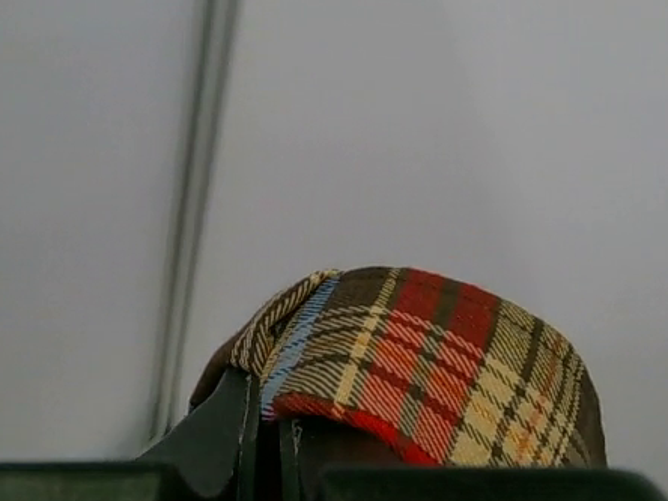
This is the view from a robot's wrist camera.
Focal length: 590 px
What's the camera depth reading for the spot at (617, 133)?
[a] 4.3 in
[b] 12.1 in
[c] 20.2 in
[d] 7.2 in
[c] 20.2 in

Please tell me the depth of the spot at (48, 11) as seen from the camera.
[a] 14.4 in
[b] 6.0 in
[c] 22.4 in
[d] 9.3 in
[a] 14.4 in

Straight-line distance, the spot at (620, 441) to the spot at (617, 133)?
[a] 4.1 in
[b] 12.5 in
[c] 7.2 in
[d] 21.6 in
[b] 12.5 in

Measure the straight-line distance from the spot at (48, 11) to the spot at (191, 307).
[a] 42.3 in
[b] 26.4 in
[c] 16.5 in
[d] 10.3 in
[c] 16.5 in

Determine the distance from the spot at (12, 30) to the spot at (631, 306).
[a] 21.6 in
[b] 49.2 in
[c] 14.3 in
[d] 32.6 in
[a] 21.6 in

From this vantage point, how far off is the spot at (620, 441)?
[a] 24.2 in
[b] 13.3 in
[a] 24.2 in

